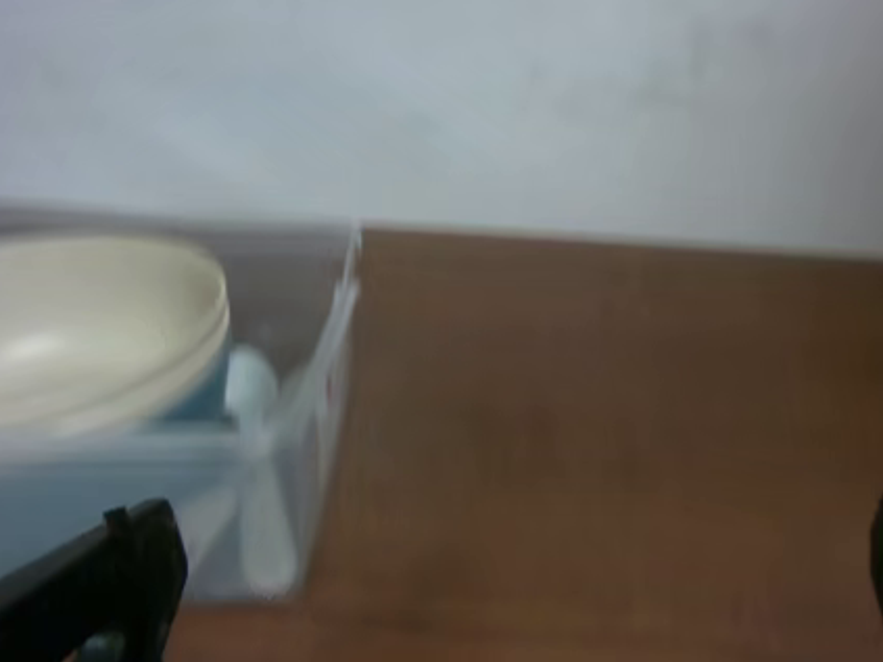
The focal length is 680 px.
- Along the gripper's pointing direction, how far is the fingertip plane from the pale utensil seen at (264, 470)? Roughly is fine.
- Approx. 5 inches.
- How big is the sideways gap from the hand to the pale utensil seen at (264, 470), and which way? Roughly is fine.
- Left by 3 inches.
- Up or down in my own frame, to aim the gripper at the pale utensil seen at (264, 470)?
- Down.
